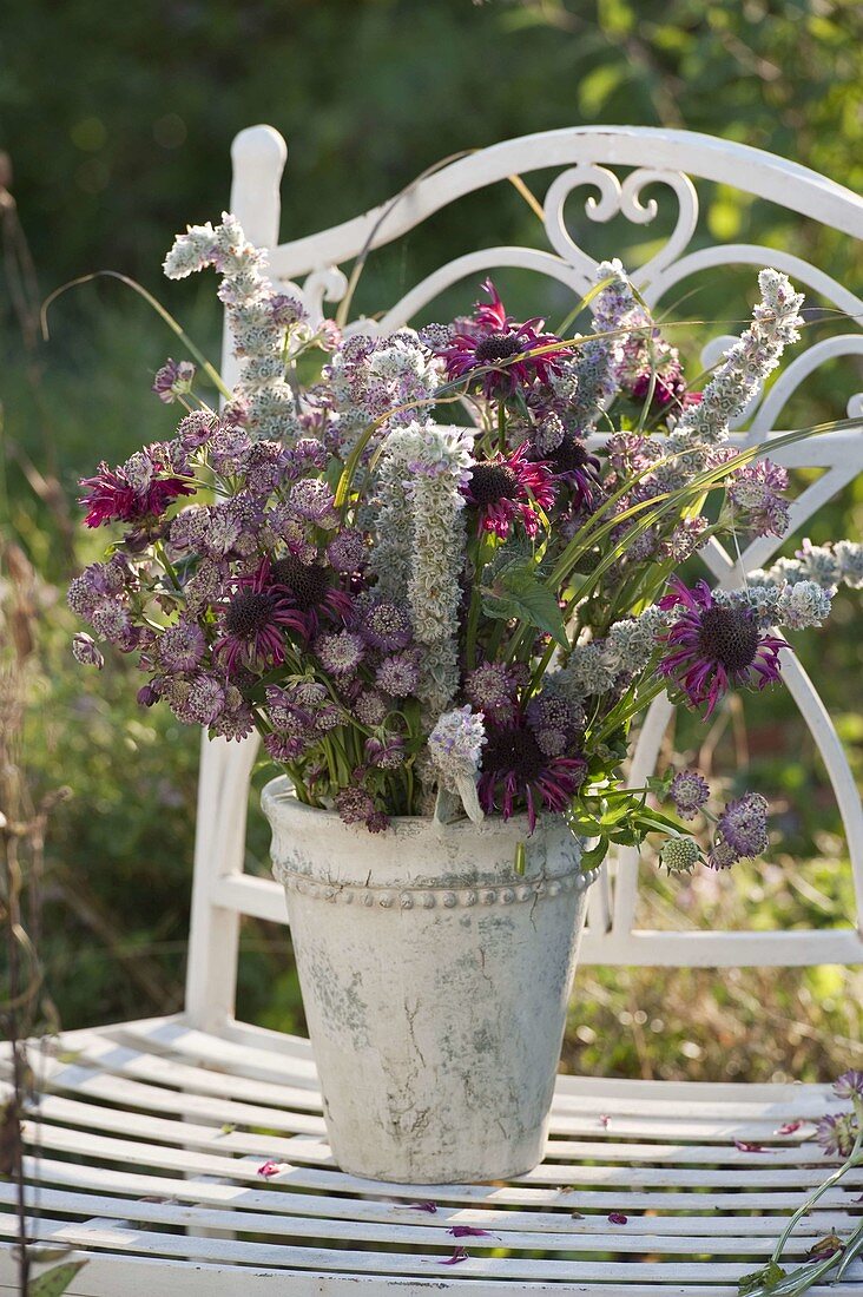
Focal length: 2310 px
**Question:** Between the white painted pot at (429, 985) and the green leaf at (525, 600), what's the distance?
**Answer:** About 0.9 ft.

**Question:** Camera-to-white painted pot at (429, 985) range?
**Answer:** About 4.5 ft.

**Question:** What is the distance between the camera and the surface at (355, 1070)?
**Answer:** About 4.6 ft.

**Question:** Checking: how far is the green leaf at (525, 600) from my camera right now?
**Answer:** About 4.1 ft.

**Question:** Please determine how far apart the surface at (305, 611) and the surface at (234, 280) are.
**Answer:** About 0.7 ft.

